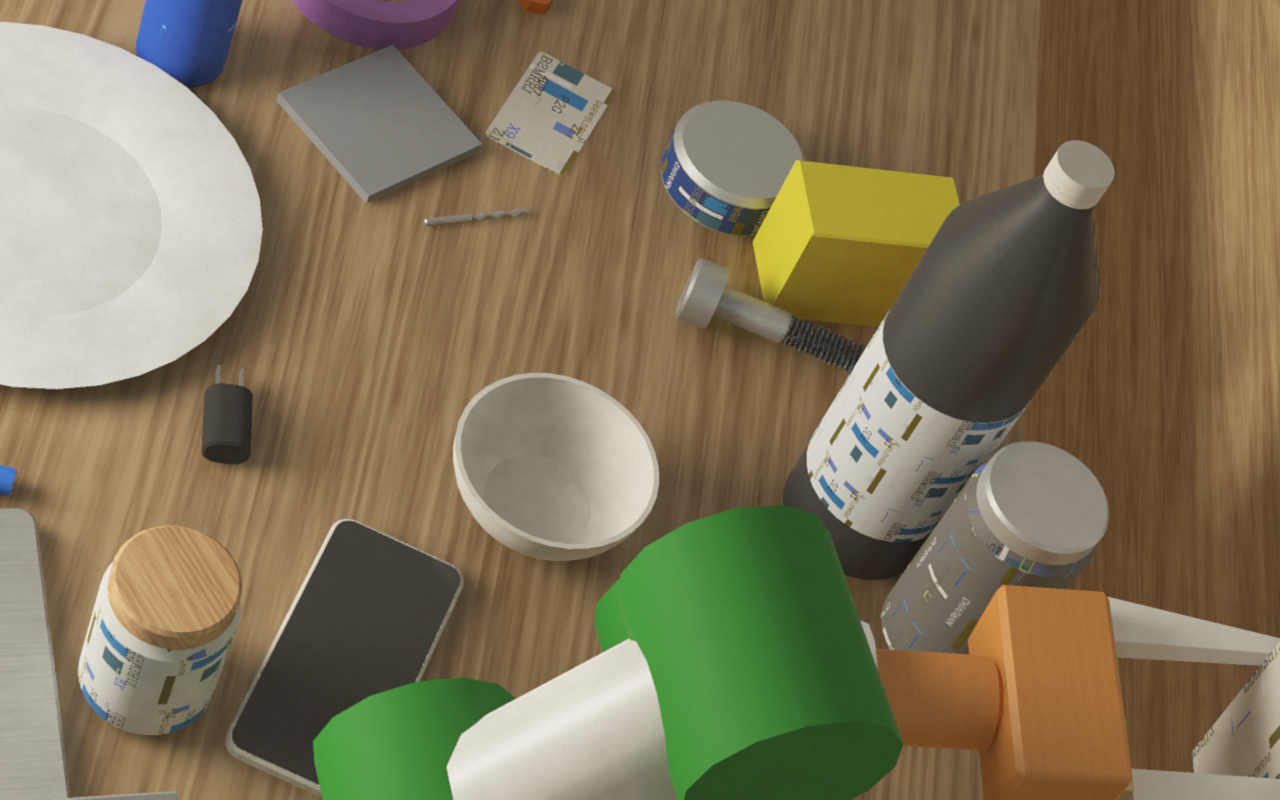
Guess how far the jar at pixel (997, 543) is from the lens. Measure in metres.
1.39 metres, roughly.

Estimate depth: the point at (113, 692). Measure in metres.
Depth: 1.30 metres.

which of the point at (1008, 441) and the point at (591, 698) does the camera see from farther away
The point at (1008, 441) is further away.

Guess how far the can at pixel (728, 165) is from the lens. Measure in metres.
1.62 metres, roughly.

More than 3 metres between the camera and the point at (1067, 536)?
No

Calculate the distance from the jar at pixel (997, 543) to the point at (93, 639). Measure in metres.
About 0.46 metres apart.

Distance of the point at (990, 481) from the lens (metres)?
I'd estimate 1.39 metres.

